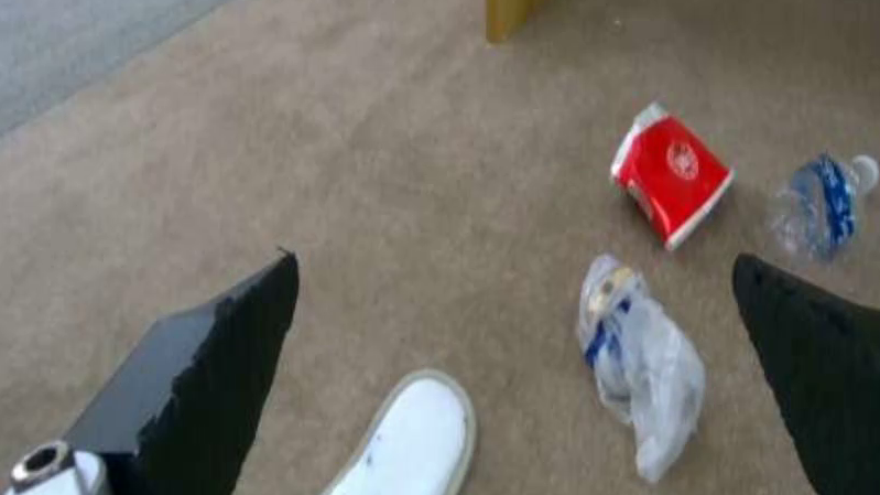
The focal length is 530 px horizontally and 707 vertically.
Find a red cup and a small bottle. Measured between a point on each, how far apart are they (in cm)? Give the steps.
Red cup: at (671, 171), depth ≈ 55.3 cm
Small bottle: at (821, 204), depth ≈ 50.9 cm
Difference in the image plane ≈ 13.5 cm
Depth difference = 55.3 − 50.9 = 4.4 cm
Straight-line distance = √(difference in the image plane² + depth difference²) = √(13.5² + 4.4²) = 14.2 cm
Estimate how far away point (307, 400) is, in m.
0.460
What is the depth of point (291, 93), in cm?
80.2
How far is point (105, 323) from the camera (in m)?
0.531
